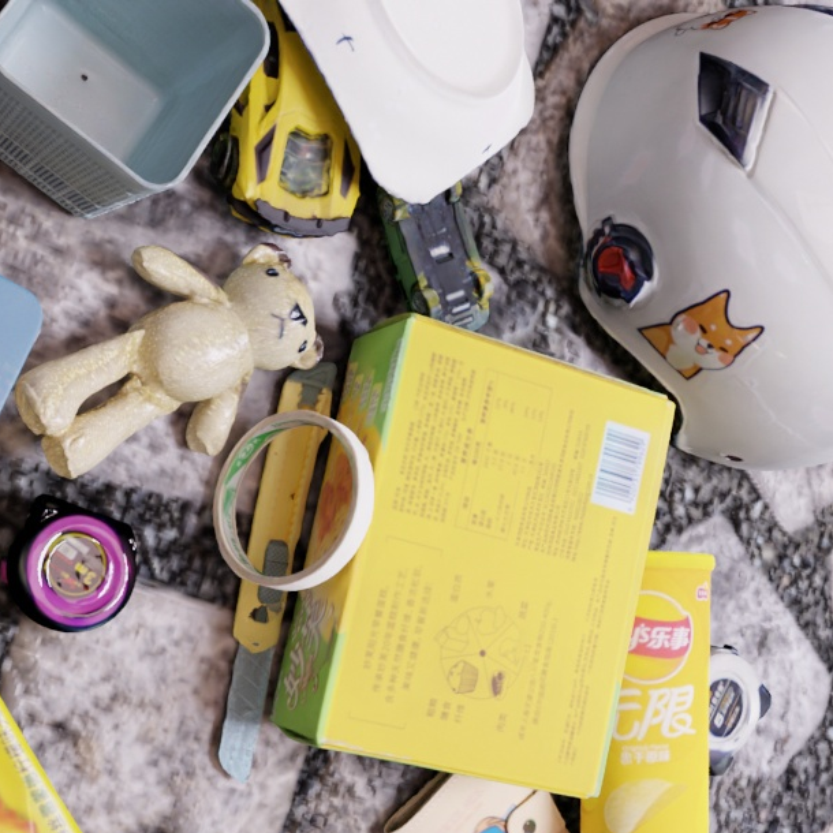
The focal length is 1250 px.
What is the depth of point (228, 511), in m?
0.58
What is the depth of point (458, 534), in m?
0.59
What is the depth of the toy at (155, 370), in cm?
57.3
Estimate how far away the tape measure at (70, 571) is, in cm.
57.0
